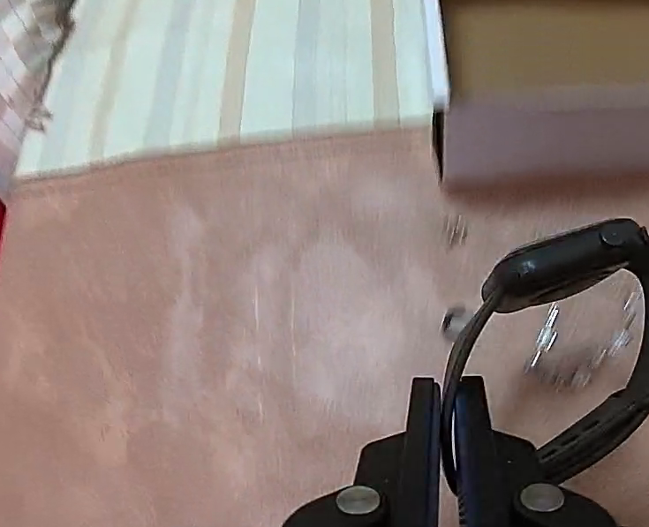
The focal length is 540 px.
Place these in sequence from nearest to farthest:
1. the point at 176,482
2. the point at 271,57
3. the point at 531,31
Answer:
the point at 176,482 → the point at 531,31 → the point at 271,57

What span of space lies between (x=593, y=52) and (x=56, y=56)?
0.343 metres

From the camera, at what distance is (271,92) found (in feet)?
0.914

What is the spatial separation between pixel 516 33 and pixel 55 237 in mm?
278

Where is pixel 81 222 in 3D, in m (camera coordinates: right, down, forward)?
(-0.137, -0.021, 0.280)

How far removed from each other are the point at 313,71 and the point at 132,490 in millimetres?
231

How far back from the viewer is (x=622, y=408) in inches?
4.54

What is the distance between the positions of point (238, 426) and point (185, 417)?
2.7cm

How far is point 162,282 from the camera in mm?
260

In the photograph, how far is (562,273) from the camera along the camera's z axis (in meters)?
0.116

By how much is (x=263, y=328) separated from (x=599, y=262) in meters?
0.160

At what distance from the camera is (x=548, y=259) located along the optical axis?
0.116 m

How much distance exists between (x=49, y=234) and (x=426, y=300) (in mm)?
213

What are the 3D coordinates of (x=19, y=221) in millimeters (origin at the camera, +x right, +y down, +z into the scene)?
(-187, -23, 291)

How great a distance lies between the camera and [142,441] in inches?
9.42

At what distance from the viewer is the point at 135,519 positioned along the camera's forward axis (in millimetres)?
229

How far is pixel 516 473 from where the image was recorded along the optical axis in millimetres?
80

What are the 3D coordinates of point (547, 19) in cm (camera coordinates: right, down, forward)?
(11.8, -13.5, 25.8)

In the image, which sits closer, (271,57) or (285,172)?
(285,172)

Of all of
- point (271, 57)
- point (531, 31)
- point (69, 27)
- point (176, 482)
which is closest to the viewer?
point (176, 482)

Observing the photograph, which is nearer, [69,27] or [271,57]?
[271,57]

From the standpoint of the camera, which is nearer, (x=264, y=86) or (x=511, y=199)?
(x=511, y=199)

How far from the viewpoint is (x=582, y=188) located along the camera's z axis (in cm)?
23.1
